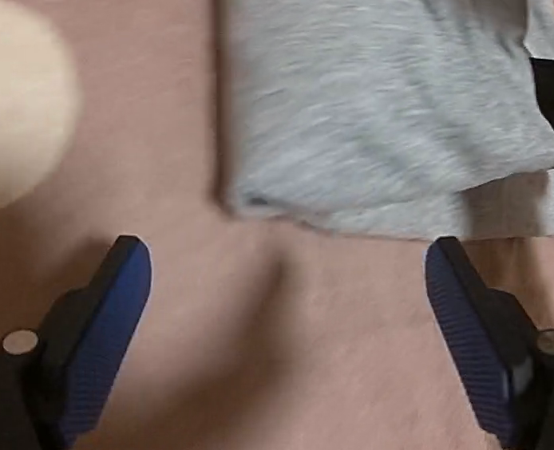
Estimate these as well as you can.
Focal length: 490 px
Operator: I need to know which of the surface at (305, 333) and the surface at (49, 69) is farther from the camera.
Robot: The surface at (305, 333)
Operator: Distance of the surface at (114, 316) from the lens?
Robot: 99mm
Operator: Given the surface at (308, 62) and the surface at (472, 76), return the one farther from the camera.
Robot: The surface at (472, 76)
